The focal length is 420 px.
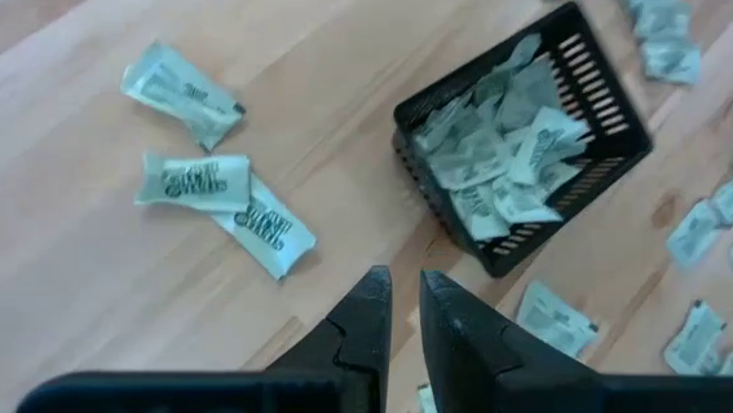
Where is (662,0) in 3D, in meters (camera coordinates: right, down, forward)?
(0.257, -0.179, 0.362)

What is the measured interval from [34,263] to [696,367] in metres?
0.476

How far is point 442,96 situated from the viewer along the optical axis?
0.842 feet

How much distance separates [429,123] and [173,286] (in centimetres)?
18.3

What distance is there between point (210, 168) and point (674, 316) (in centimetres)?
37.8

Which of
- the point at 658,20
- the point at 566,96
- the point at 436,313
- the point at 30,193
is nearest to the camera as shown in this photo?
the point at 436,313

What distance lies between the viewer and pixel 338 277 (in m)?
0.266

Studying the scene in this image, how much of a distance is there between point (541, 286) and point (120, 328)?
10.86 inches

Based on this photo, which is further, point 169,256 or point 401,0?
point 401,0

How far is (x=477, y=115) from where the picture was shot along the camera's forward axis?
28.1cm

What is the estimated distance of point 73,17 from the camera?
235 mm

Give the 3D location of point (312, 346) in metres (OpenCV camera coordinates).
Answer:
(-0.009, 0.022, 0.066)

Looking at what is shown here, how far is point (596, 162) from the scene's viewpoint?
29.1 cm

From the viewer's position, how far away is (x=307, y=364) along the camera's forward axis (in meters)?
0.060

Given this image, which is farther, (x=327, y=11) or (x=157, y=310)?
(x=327, y=11)

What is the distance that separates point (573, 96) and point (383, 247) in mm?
174

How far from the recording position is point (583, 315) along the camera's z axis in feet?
1.034

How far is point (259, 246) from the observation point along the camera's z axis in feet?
0.826

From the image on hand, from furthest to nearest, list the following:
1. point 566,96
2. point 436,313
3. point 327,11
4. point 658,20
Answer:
point 658,20, point 566,96, point 327,11, point 436,313

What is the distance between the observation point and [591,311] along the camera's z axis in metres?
0.318

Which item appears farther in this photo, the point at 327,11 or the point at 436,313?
the point at 327,11

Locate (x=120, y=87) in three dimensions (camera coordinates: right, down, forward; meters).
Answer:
(-0.138, -0.067, 0.238)

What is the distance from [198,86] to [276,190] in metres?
0.074
